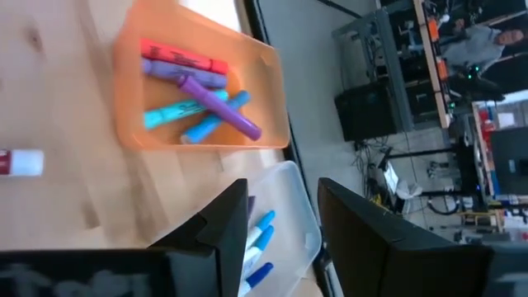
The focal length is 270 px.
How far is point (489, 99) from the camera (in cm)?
264.1
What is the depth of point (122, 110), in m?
0.23
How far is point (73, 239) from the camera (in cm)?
20.4
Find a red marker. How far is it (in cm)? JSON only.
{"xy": [157, 50], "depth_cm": 26.4}
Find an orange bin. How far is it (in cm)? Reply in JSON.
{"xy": [162, 21], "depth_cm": 24.1}
